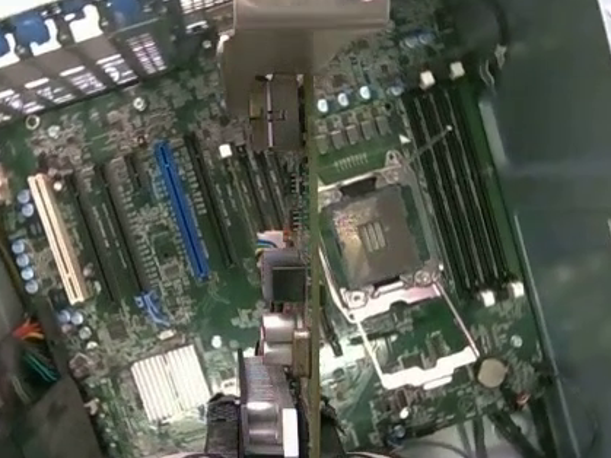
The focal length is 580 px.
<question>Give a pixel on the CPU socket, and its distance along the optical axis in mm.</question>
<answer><376, 238>, 389 mm</answer>
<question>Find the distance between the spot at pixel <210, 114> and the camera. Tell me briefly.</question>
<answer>Around 373 mm.</answer>
